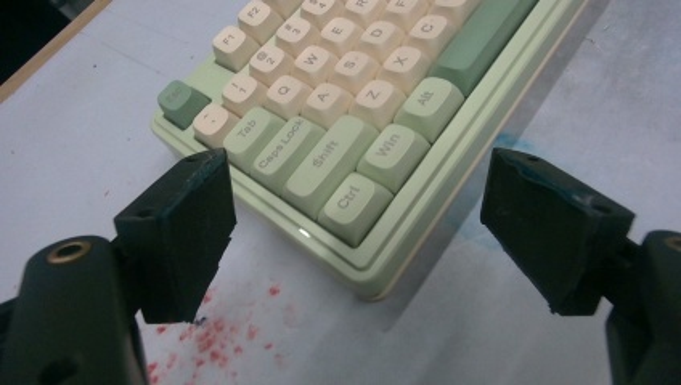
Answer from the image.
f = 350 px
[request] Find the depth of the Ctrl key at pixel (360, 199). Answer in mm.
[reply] 116 millimeters.
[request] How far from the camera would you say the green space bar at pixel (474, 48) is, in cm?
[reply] 13.0 centimeters.
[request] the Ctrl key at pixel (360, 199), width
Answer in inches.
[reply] 0.7 inches.
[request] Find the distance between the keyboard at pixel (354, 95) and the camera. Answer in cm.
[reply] 14.3 centimeters.
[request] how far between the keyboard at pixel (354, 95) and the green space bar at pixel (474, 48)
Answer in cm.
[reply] 4.9 centimeters.
